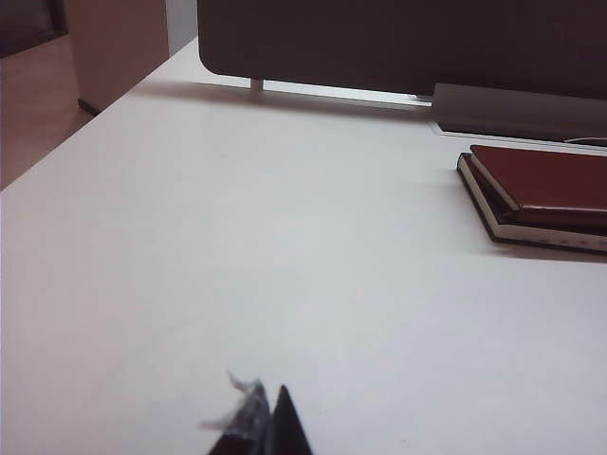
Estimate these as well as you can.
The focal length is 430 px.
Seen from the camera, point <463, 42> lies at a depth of 72.7 cm.
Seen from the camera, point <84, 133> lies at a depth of 55.1 cm.
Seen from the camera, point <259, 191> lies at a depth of 46.8 cm.
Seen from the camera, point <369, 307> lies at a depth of 32.8 cm.
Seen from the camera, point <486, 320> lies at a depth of 32.9 cm.
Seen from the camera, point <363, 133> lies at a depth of 65.5 cm.
